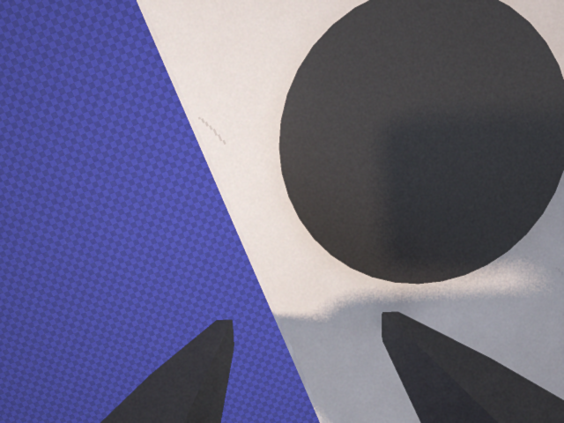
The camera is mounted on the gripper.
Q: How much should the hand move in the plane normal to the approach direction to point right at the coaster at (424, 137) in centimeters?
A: Move the gripper 3.7 cm to the right and 6.5 cm up.
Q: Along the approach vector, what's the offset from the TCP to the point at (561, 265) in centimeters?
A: Roughly 0.5 cm.
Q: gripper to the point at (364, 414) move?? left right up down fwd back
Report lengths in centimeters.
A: It's 2.3 cm to the right, 3.8 cm down and 0.6 cm forward.
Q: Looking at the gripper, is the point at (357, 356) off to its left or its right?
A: I'd say right.
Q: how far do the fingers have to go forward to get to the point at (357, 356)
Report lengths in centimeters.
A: The point at (357, 356) is 0.5 cm ahead.
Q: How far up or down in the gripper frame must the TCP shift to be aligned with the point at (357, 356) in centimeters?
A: About 1.4 cm down.
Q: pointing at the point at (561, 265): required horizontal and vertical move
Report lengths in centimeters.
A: The offset is 9.1 cm to the right and 2.1 cm up.
